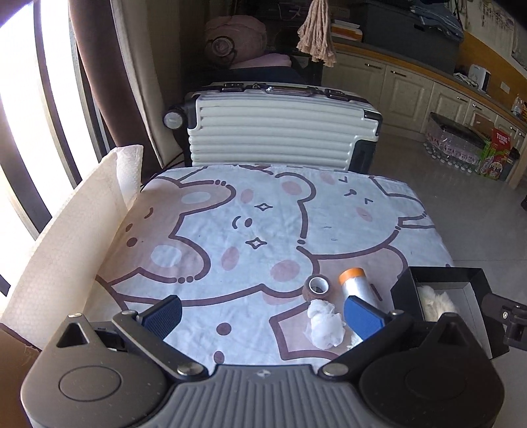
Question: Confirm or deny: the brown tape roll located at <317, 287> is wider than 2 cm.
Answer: yes

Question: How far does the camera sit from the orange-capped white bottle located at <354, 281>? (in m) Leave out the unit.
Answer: 0.352

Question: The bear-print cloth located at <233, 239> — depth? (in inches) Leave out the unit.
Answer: 17.8

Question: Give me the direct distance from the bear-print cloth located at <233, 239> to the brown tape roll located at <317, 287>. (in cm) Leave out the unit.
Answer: 17.6

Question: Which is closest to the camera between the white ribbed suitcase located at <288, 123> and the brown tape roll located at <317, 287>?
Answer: brown tape roll

